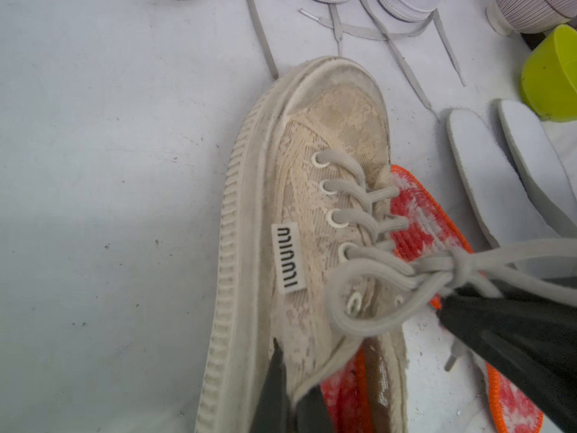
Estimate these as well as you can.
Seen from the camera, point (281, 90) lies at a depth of 13.6 cm.
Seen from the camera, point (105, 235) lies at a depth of 13.8 cm.
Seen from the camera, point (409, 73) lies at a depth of 26.5 cm.
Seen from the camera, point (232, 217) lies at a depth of 11.7 cm.
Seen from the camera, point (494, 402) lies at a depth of 20.3 cm.
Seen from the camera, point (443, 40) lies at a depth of 30.4 cm.
